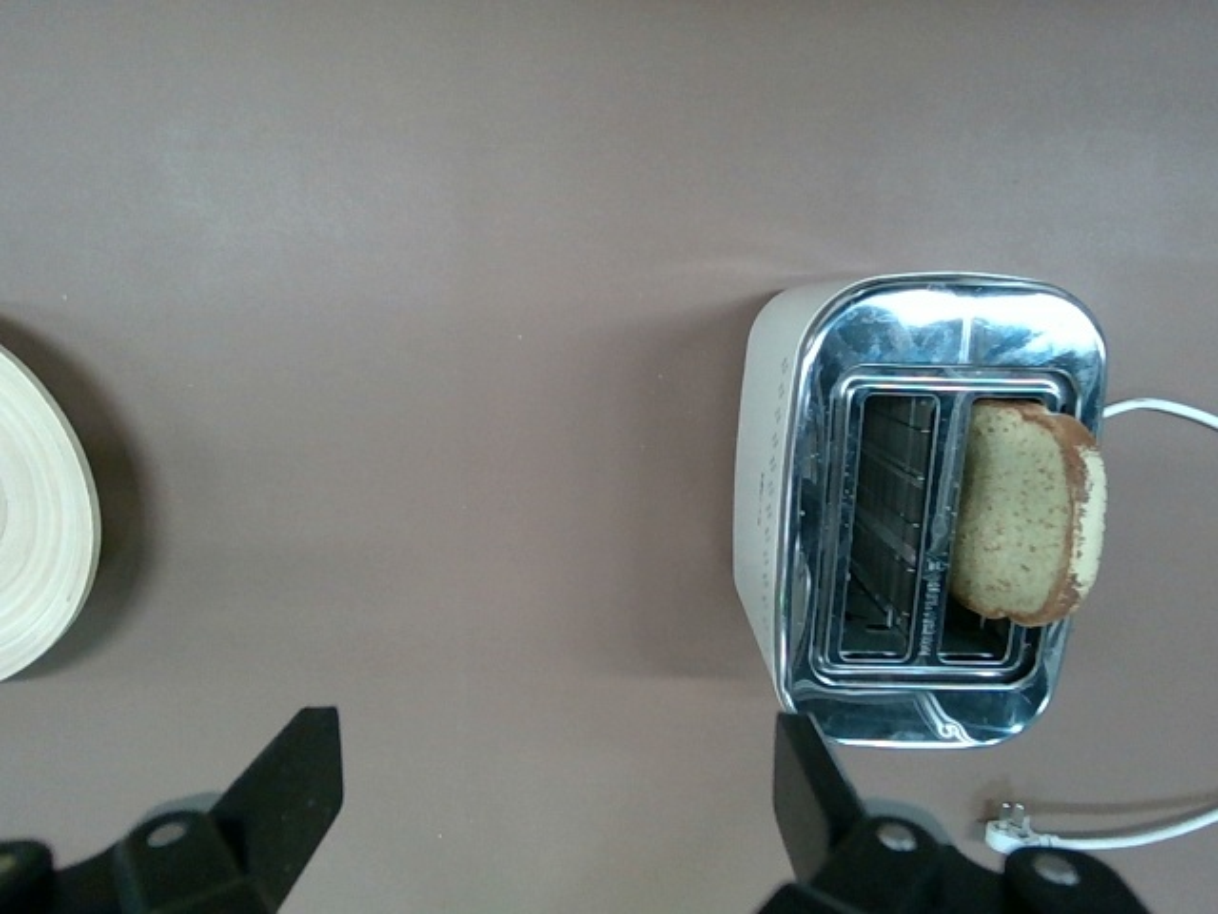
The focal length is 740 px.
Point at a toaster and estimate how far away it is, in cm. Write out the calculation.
Location: (868, 372)
Opposite edges: (891, 744), (934, 274)
Apparent span = sqrt((934 - 891)**2 + (744 - 274)**2) = 472 px
Real span ~ 24.3 cm
Depth = focal length * real span / apparent span = 740 * 24.3 / 472 = 38.1 cm
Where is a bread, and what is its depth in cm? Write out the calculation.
Location: (1034, 490)
Opposite edges: (1016, 622), (1046, 409)
Apparent span = sqrt((1046 - 1016)**2 + (622 - 409)**2) = 215 px
Real span ~ 10.2 cm
Depth = focal length * real span / apparent span = 740 * 10.2 / 215 = 35.1 cm
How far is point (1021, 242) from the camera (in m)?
0.515
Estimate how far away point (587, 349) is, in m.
0.532
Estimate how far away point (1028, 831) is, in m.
0.600
